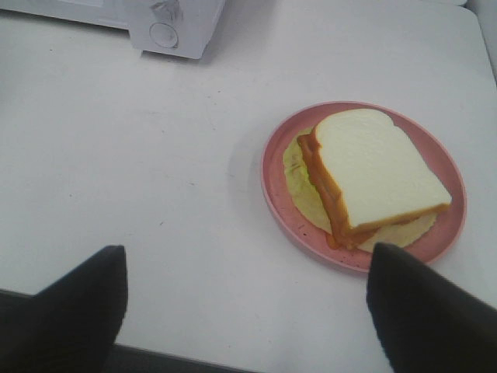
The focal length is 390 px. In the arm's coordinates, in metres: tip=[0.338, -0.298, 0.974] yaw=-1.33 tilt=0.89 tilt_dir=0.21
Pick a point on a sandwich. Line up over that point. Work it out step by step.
Sandwich: at (361, 182)
Spot straight below the gripper: (228, 351)
Gap right in the picture ≈ 0.121 m
Gap up in the picture ≈ 0.140 m
Picture right, in the arm's axes = (cos(yaw), sin(yaw)) = (cos(-1.33), sin(-1.33)) = (0.238, -0.971)
Picture up, in the arm's axes = (-sin(yaw), cos(yaw)) = (0.971, 0.238)
Move = gap right × picture right + gap up × picture up = 0.121 × (0.238, -0.971) + 0.140 × (0.971, 0.238) = (0.165, -0.084) m
Target = tip + move = (0.338, -0.298) + (0.165, -0.084) = (0.503, -0.382) m
Length of the move = √(0.165² + (-0.084)²) = 0.185 m
Lined up before the move (within 0.02 m)? 0.185 ≥ 0.02, so no
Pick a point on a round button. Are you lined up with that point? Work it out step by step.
Round button: at (163, 34)
Spot straight below the gripper: (228, 351)
Gap right in the picture ≈ -0.088 m
Gap up in the picture ≈ 0.355 m
Picture right, in the arm's axes = (cos(yaw), sin(yaw)) = (cos(-1.33), sin(-1.33)) = (0.238, -0.971)
Picture up, in the arm's axes = (-sin(yaw), cos(yaw)) = (0.971, 0.238)
Move = gap right × picture right + gap up × picture up = -0.088 × (0.238, -0.971) + 0.355 × (0.971, 0.238) = (0.324, 0.170) m
Target = tip + move = (0.338, -0.298) + (0.324, 0.170) = (0.662, -0.128) m
Length of the move = √(0.324² + 0.170²) = 0.366 m
Lined up (within 0.02 m)? 0.366 ≥ 0.02, so no
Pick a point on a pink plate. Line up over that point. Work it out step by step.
Pink plate: at (309, 237)
Spot straight below the gripper: (228, 351)
Gap right in the picture ≈ 0.077 m
Gap up in the picture ≈ 0.100 m
Picture right, in the arm's axes = (cos(yaw), sin(yaw)) = (cos(-1.33), sin(-1.33)) = (0.238, -0.971)
Picture up, in the arm's axes = (-sin(yaw), cos(yaw)) = (0.971, 0.238)
Move = gap right × picture right + gap up × picture up = 0.077 × (0.238, -0.971) + 0.100 × (0.971, 0.238) = (0.115, -0.051) m
Target = tip + move = (0.338, -0.298) + (0.115, -0.051) = (0.453, -0.349) m
Length of the move = √(0.115² + (-0.051)²) = 0.126 m
Lined up before the move (within 0.02 m)? 0.126 ≥ 0.02, so no
